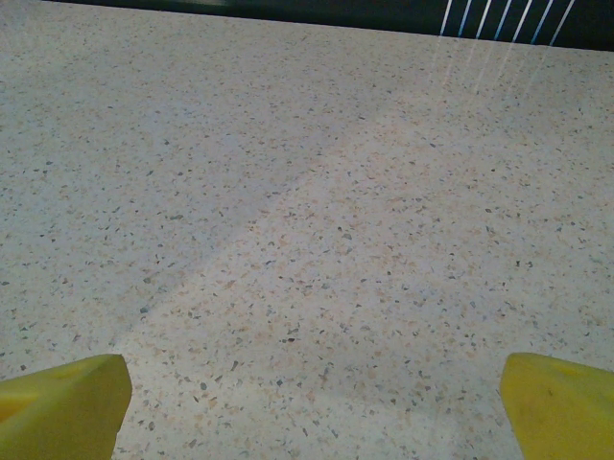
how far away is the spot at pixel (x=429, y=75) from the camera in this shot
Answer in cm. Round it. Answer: 33 centimeters.
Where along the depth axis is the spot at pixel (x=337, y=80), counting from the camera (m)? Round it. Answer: Roughly 0.32 meters.
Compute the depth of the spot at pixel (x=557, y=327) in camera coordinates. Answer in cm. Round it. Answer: Roughly 18 centimeters.
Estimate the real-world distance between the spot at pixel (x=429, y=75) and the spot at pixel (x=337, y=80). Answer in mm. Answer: Somewhere around 83 millimeters.
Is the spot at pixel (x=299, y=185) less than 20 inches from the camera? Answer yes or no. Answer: yes
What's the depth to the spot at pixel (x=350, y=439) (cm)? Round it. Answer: I'd estimate 15 centimeters.
